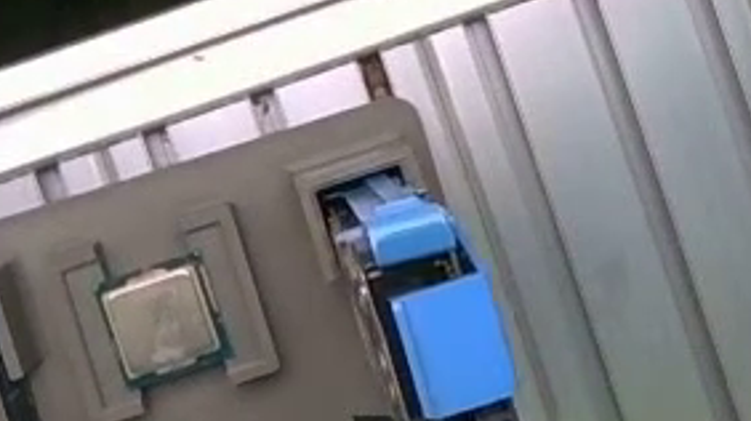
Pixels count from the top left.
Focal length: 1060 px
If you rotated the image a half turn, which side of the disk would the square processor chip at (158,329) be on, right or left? right
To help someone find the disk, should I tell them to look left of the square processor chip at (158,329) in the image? no
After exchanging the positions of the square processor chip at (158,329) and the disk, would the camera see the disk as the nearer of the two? no
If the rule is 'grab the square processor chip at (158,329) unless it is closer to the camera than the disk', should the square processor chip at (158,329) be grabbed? yes
